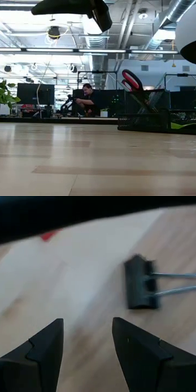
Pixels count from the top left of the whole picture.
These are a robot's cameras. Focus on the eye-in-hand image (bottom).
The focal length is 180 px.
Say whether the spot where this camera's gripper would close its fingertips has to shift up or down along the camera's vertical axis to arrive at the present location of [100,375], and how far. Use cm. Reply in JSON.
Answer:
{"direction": "down", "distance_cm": 3.5}

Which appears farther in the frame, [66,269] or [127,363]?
[66,269]

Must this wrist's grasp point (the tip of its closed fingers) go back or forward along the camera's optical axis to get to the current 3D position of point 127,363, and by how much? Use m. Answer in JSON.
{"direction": "back", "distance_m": 0.023}

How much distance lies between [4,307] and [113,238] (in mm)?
109

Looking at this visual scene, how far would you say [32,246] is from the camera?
0.514 feet

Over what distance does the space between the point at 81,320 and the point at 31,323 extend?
0.042 meters

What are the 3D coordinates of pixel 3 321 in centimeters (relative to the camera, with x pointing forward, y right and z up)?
(14.1, -8.1, -2.4)

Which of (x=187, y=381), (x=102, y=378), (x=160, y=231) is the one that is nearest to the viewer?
(x=187, y=381)

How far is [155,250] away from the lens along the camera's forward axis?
136mm

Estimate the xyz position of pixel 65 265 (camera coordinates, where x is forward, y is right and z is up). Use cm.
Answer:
(14.6, -2.7, 2.4)

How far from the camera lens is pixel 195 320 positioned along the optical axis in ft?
0.391

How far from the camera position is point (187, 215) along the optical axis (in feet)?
0.458

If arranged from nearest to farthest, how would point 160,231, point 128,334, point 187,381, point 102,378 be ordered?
point 187,381
point 128,334
point 102,378
point 160,231

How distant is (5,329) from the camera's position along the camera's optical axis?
0.456 feet

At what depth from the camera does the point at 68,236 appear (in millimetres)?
153

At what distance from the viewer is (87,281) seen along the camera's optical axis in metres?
0.138

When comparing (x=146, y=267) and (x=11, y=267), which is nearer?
(x=146, y=267)

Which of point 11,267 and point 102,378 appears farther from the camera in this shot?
point 11,267

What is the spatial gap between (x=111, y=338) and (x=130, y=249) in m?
0.068

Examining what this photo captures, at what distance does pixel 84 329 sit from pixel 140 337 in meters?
0.058

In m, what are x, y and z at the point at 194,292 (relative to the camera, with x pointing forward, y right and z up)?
(0.124, 0.062, 0.001)

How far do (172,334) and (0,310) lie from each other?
13.5 centimetres

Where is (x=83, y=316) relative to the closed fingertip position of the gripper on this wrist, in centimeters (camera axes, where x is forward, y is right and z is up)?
(2.2, -0.6, 0.3)

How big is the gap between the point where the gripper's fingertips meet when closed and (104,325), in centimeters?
2.0

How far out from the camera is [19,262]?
0.508ft

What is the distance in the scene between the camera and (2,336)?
0.138 m
